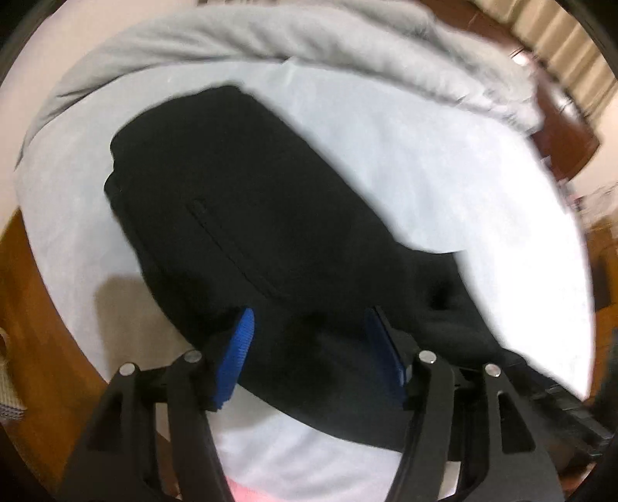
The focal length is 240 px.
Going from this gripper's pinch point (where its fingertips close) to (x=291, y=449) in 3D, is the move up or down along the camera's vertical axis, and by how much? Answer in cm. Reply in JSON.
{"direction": "down", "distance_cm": 12.4}

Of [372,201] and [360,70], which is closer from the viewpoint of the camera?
[372,201]

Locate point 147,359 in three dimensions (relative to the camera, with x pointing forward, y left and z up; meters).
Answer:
(0.140, 0.126, -0.083)

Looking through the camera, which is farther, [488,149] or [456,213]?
[488,149]

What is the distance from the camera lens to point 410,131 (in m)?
0.354

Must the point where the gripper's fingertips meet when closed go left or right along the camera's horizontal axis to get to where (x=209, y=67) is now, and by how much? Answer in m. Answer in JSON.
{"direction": "left", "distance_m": 0.159}

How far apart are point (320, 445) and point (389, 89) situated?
0.607 m

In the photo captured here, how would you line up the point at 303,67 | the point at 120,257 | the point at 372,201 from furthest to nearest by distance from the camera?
the point at 303,67 > the point at 372,201 > the point at 120,257

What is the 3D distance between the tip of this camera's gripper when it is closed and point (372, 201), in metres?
0.173

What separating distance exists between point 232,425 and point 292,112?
353mm

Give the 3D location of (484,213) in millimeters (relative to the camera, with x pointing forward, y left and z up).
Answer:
(334, -315, 72)

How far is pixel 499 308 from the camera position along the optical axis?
10.30 inches

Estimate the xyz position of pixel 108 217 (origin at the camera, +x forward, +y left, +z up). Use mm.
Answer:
(163, 190, 35)

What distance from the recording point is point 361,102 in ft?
1.129

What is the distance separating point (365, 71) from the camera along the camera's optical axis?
1.158 ft

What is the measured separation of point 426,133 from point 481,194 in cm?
15.9

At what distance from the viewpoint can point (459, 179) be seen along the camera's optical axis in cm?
34.6

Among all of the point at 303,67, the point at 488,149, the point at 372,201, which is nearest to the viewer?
the point at 372,201

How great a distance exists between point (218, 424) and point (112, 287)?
0.143 meters

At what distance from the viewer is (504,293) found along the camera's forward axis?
0.277 m

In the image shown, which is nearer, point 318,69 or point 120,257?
point 120,257

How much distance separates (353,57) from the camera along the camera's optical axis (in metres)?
0.317

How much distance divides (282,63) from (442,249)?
378 mm

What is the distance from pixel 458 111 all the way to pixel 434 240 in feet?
1.807

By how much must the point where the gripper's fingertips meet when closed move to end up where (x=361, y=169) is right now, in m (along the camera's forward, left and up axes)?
(0.141, -0.064, 0.137)

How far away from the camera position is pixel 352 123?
12.08 inches

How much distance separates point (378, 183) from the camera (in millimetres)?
272
